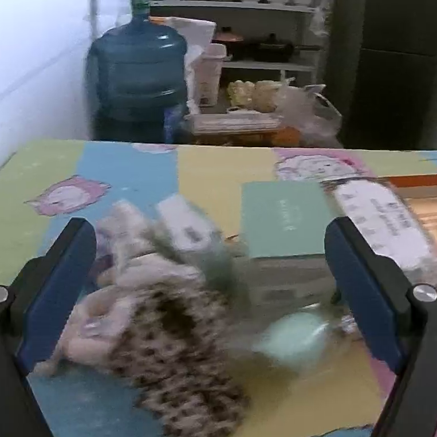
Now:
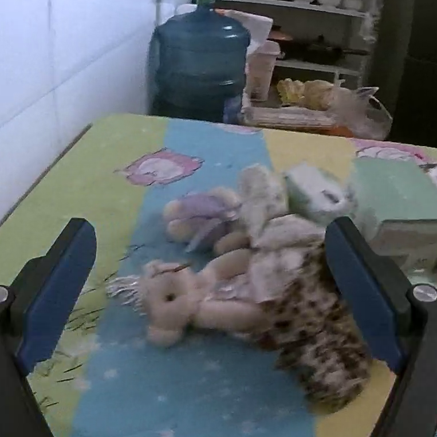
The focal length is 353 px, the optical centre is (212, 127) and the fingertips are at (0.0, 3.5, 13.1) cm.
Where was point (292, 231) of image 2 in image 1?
[150, 271]
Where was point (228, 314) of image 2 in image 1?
[87, 352]
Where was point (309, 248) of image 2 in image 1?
[148, 295]
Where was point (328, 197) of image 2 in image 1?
[190, 235]
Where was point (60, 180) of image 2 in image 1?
out of view
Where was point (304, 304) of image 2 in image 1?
[138, 352]
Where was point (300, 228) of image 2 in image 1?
[157, 268]
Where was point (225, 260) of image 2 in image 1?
[97, 296]
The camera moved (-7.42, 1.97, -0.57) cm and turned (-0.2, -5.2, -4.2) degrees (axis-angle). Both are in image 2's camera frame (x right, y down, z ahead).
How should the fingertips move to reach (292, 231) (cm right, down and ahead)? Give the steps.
Match in image 1: (150, 271)
Lens distortion: too large to triangulate
Depth by eye ≈ 20.5 cm
Right of the camera ≈ 4.9 cm
Down from the camera ≈ 6.3 cm
Offset = (right, down, depth) - fingertips = (4.9, 6.3, 20.5) - (0.0, 3.5, 13.1) = (4.9, 2.8, 7.4) cm
Would closing now pinch that exact spot? no
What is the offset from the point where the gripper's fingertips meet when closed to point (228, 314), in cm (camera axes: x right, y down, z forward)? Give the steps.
Match in image 1: (87, 352)
Lens distortion: too large to triangulate
Depth by eye ≈ 18.1 cm
Right of the camera ≈ 0.9 cm
Down from the camera ≈ 10.7 cm
Offset = (right, down, depth) - fingertips = (0.9, 10.7, 18.1) - (0.0, 3.5, 13.1) = (0.9, 7.2, 5.0) cm
Would closing now pinch that exact spot? no
